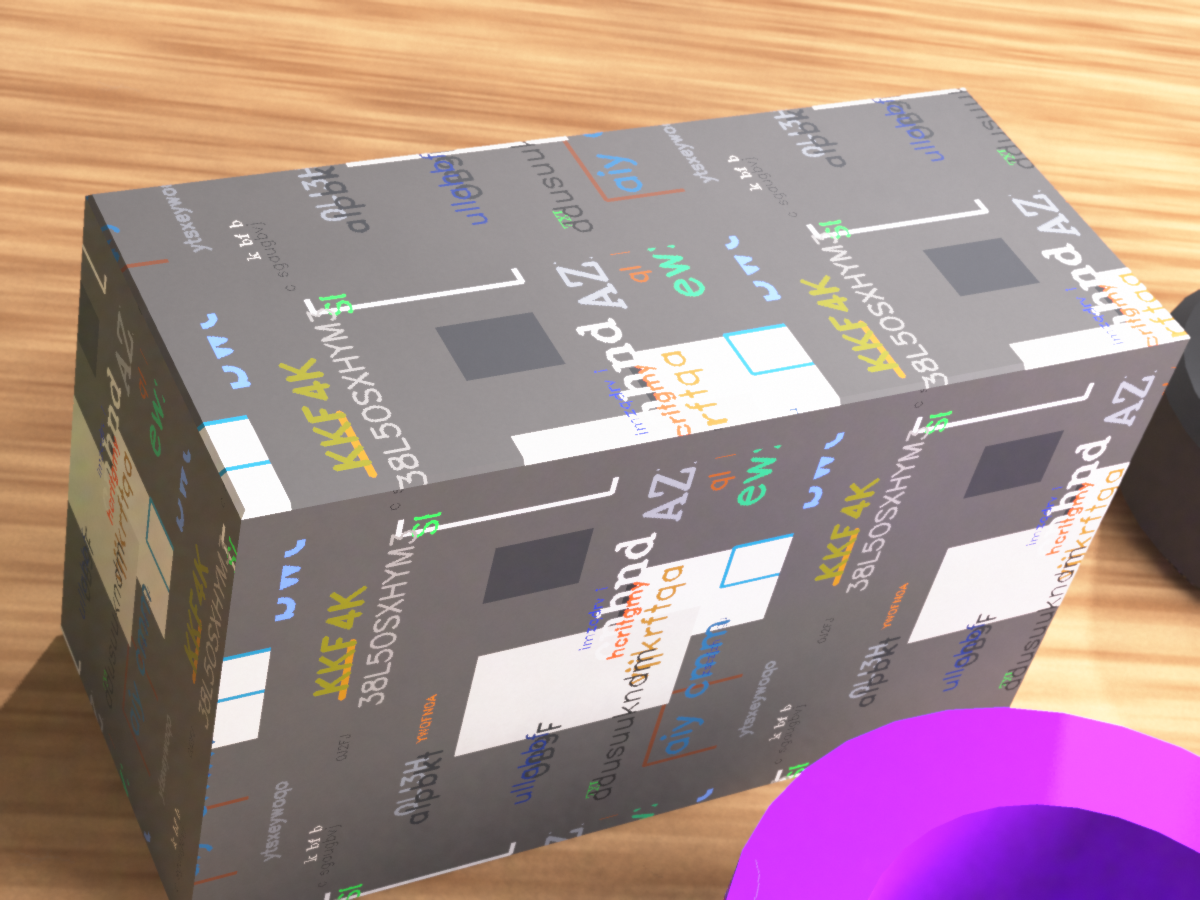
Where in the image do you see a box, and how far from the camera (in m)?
(575, 476), 0.325 m

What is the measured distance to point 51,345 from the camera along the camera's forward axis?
0.460 m

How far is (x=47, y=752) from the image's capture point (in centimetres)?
38.7

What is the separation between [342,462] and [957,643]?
0.466 feet

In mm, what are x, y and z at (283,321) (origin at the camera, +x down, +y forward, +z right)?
(-18, 329, -45)

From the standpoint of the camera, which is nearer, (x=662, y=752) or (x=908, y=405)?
(x=908, y=405)

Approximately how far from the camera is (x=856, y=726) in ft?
1.352

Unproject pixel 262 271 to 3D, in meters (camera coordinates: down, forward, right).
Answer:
(-0.026, 0.336, -0.050)

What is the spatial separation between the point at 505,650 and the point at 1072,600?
161 mm

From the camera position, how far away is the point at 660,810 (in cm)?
40.2

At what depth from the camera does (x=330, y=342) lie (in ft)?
1.075

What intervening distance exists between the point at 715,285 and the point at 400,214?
0.164 ft

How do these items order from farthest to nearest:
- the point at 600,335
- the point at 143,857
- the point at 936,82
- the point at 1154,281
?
the point at 936,82 > the point at 1154,281 > the point at 143,857 > the point at 600,335

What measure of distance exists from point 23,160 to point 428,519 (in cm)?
22.3

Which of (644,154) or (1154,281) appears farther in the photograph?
(1154,281)

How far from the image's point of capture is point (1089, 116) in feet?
1.975

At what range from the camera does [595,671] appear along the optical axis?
0.362 meters

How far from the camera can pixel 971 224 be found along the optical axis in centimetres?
38.1
